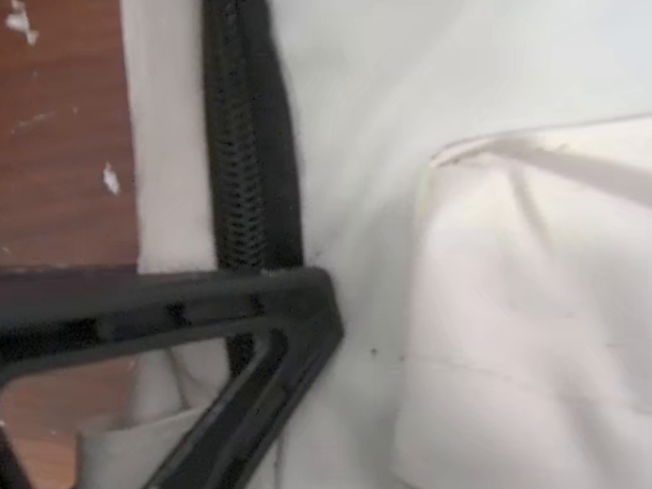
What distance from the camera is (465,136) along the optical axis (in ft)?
0.450

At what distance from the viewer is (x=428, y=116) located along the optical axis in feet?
0.460

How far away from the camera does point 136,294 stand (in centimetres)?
10.1

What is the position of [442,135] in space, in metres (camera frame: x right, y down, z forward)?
(0.025, -0.021, 0.139)

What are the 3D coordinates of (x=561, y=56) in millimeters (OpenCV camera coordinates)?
(49, -36, 133)

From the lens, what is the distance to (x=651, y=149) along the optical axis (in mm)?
125

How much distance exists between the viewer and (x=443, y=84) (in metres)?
0.140

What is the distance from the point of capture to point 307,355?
0.441 ft

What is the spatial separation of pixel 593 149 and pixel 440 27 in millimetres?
41

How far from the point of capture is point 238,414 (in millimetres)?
122

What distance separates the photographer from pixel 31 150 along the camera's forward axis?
7.66 inches

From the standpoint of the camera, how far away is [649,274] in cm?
12.0

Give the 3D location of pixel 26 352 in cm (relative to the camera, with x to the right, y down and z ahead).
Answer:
(-4.4, 1.5, 9.5)
